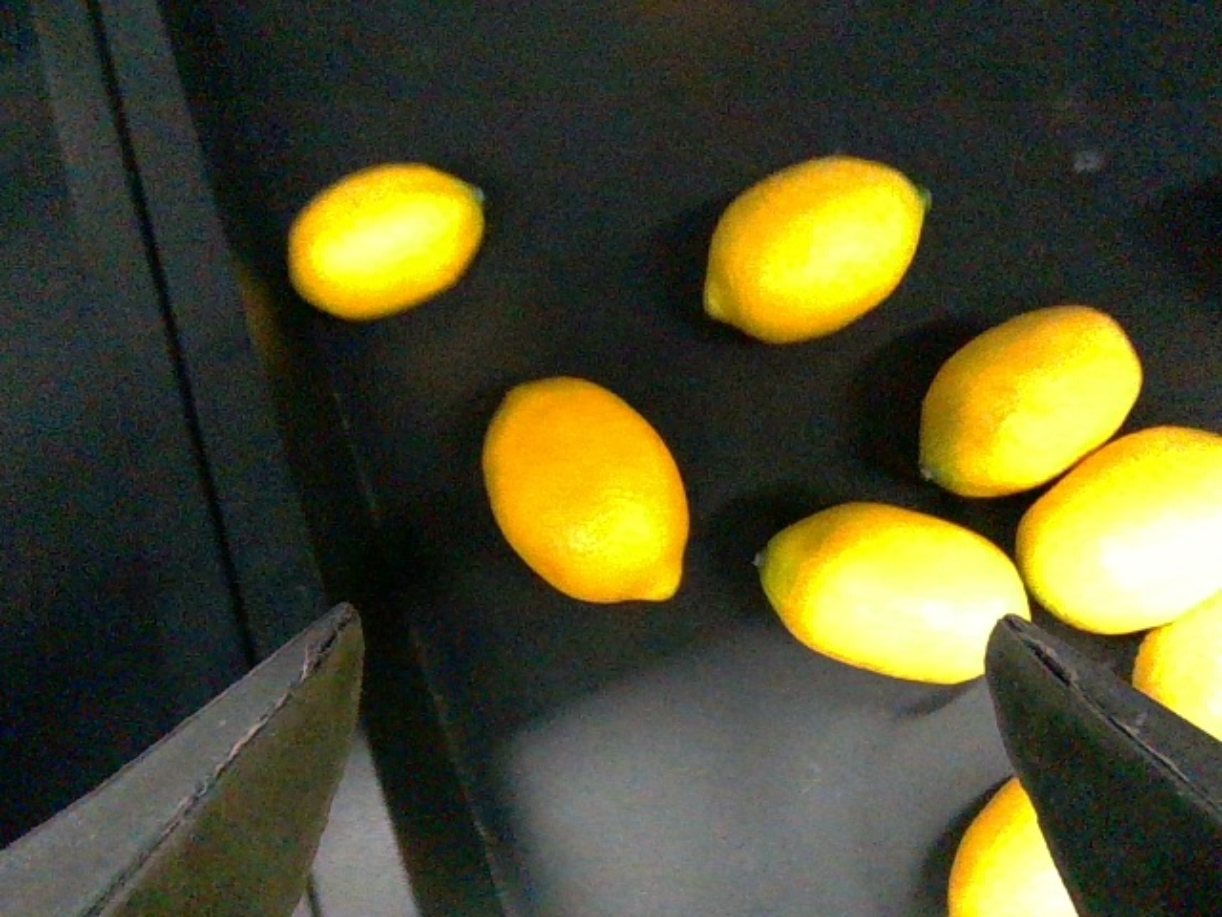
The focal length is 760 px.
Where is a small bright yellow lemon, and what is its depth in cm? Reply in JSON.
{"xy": [583, 482], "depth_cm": 23.8}
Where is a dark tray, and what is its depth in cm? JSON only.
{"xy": [587, 759], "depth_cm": 25.7}
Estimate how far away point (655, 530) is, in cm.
23.9
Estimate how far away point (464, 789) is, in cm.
25.9
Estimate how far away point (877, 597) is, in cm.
22.4
